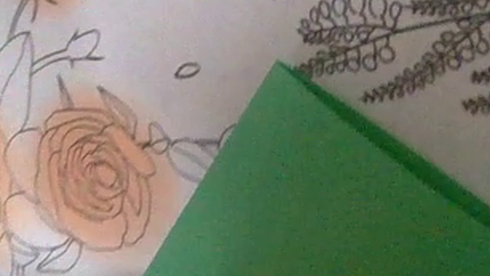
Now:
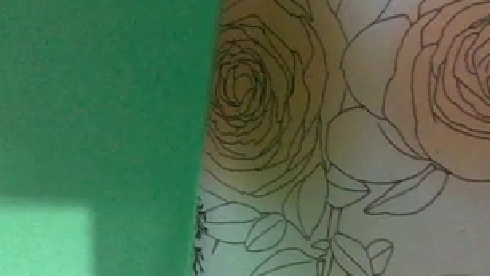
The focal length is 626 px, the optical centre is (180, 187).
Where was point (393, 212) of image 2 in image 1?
[55, 270]
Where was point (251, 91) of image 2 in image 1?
out of view
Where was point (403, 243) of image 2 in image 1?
out of view
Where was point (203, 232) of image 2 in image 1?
out of view
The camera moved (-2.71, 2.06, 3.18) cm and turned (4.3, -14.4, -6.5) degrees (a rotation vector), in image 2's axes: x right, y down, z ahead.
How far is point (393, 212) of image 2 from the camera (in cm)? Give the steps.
Same point in image 1: (55, 270)
Lens distortion: small
Corrected for the turn = (55, 270) rotated by (-4.3, 14.4, 6.5) degrees = (202, 311)
Disparity in x = 202 - 393 = -191 px
Pixels from centre = 202 - 180 = 22 px
Depth = (focal length * move right - pixels from centre * move ahead) / disparity = (626 * (-2.71) - 22 * 3.18) / (-191) = (-1696.46 - 69.96) / (-191) = -1766.42 / (-191) = 9.2 cm
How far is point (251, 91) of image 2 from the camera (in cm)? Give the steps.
Same point in image 1: out of view, so can't triangulate
Depth ~ 10.8 cm
